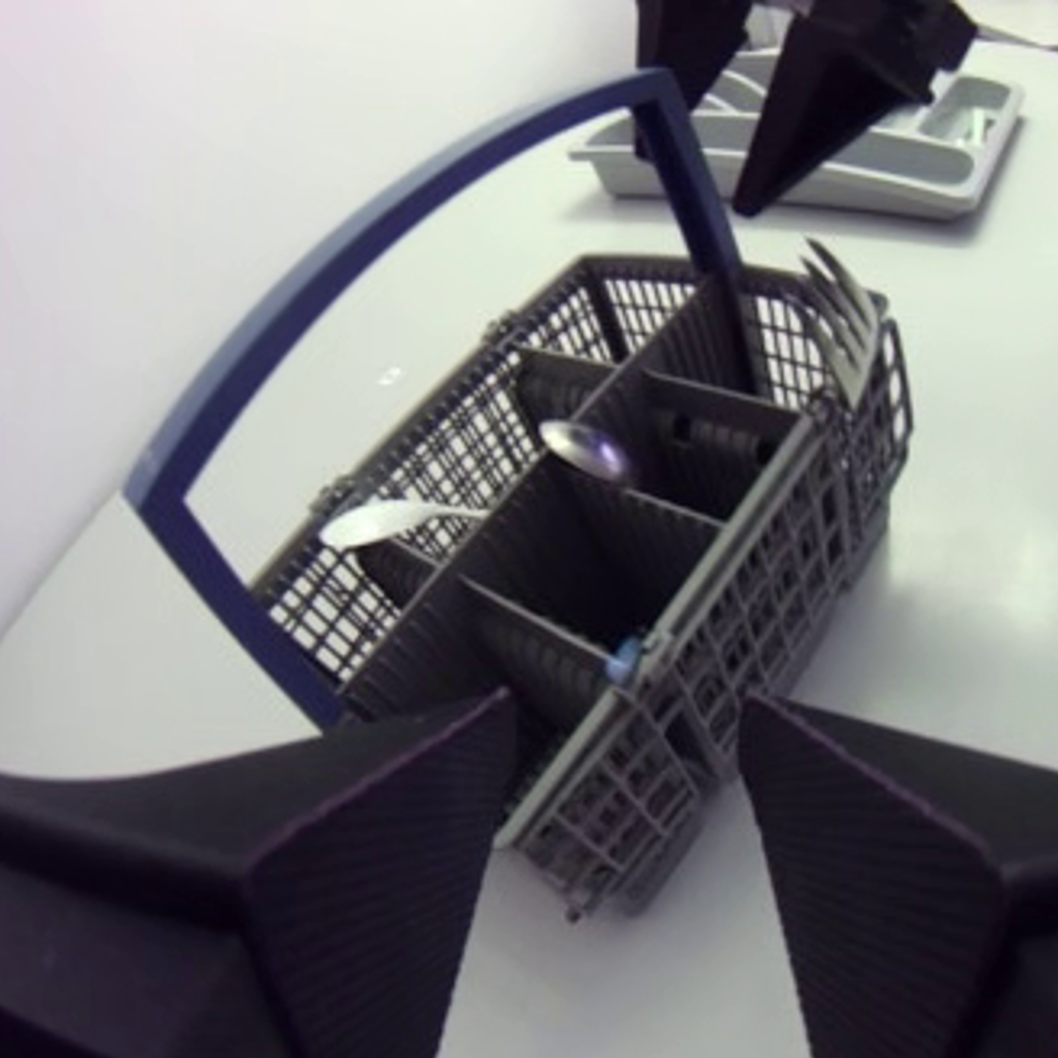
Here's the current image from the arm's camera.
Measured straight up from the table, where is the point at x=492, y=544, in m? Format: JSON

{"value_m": 0.108}

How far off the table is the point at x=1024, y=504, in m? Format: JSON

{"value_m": 0.000}

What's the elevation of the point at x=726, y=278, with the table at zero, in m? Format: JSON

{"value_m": 0.115}

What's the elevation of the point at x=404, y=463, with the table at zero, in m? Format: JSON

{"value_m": 0.107}

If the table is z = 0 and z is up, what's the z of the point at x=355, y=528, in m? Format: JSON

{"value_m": 0.115}

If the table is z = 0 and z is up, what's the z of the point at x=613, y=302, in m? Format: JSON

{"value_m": 0.098}

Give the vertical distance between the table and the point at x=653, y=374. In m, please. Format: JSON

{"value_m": 0.106}

